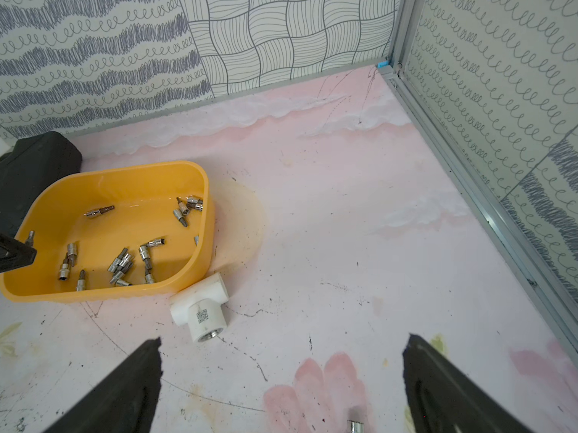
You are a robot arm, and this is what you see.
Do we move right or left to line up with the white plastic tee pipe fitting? left
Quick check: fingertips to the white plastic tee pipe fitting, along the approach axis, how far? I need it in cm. roughly 14.5 centimeters
